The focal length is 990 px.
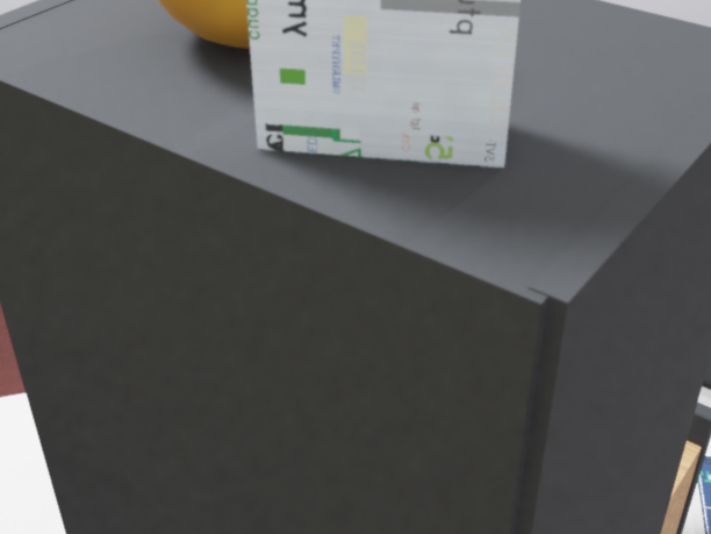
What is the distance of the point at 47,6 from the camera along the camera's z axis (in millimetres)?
380

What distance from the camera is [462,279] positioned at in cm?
24.5

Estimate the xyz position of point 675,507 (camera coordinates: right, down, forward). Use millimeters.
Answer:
(213, 160, 654)

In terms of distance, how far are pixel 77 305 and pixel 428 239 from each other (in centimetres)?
17.5

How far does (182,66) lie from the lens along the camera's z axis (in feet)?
1.107

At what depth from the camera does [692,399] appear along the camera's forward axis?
438 millimetres

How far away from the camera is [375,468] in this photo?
309 millimetres

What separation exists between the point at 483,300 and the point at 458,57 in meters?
0.068

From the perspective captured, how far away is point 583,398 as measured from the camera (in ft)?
0.910

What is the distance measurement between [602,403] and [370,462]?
7.4 centimetres

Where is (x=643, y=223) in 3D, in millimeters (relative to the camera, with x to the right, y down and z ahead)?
(77, -11, 263)

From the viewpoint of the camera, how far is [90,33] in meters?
0.360

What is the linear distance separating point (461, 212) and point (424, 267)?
23 millimetres

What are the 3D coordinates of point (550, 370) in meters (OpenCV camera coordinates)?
(0.049, 0.026, 0.247)

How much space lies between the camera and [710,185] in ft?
1.026

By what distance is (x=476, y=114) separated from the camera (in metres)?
0.273

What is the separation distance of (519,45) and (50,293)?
0.201 metres
